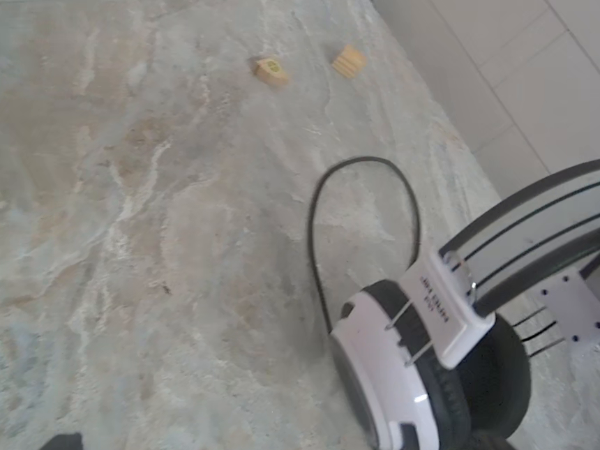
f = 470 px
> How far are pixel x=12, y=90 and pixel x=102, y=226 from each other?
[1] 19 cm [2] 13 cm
2
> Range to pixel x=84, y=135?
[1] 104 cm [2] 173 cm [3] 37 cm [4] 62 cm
3
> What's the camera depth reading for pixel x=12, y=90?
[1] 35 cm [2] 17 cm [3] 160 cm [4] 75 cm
1
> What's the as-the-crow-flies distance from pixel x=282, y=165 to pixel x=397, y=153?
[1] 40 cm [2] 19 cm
2
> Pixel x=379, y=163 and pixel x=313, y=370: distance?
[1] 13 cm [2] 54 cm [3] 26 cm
3
